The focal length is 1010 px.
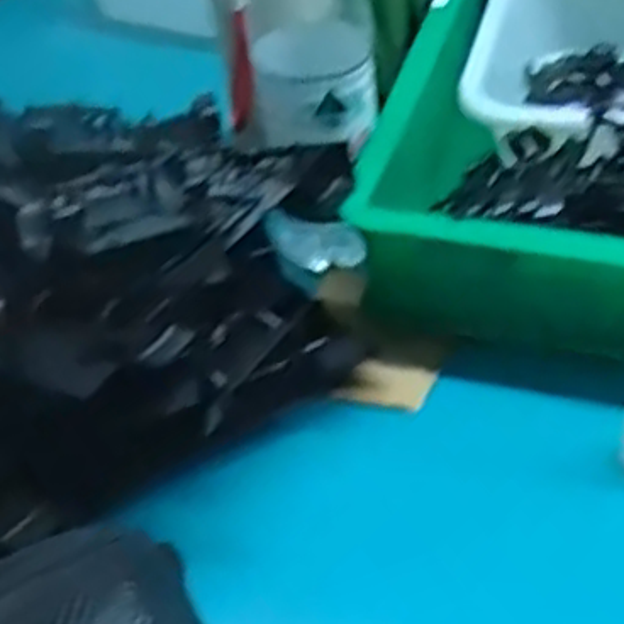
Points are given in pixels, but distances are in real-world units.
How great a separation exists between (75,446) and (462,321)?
21.5 centimetres

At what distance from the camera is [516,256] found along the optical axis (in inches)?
18.66

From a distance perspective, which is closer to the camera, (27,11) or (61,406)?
(61,406)

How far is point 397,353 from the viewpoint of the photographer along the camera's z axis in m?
0.550

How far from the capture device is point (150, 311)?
1.383ft

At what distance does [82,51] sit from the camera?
78.5cm

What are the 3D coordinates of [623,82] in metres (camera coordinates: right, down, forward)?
(0.202, -0.149, 0.644)

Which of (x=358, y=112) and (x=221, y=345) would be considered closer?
(x=221, y=345)

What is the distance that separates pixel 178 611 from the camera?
0.394 meters

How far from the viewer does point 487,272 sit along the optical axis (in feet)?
1.616

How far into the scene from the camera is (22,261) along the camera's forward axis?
17.38 inches

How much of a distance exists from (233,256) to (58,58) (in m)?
0.383

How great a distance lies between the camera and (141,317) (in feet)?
1.376

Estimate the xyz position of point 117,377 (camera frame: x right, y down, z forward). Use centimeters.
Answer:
(-7.5, 2.5, 39.8)

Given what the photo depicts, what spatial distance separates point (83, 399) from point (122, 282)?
0.053 meters

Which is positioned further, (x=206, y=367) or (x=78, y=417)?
(x=206, y=367)

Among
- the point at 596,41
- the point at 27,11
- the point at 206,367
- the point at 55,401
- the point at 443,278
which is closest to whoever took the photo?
the point at 55,401

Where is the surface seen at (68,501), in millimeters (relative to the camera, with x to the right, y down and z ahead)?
(-102, 79, 431)

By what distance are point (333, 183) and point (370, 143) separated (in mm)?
42

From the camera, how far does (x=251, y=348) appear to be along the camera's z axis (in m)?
0.465

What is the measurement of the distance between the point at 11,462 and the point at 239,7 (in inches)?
10.33

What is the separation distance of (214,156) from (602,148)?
0.752ft

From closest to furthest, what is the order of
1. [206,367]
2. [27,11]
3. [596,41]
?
[206,367] < [596,41] < [27,11]
